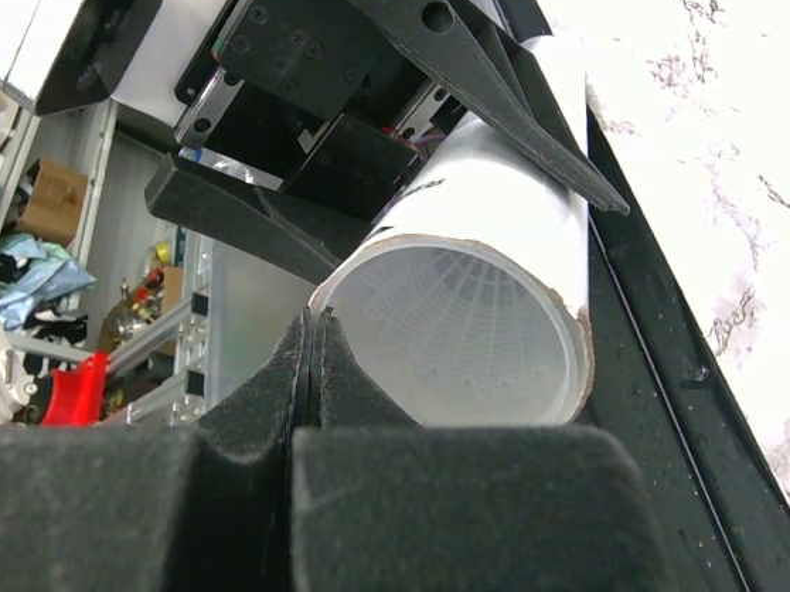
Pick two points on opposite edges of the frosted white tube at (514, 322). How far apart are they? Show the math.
Physical size ≈ 6.6 cm
Endpoints: (386, 213), (589, 387)
Size in the image = √((589 - 386)² + (387 - 213)²) = 267 px
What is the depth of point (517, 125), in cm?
16.2
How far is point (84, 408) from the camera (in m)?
0.849
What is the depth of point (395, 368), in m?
0.163
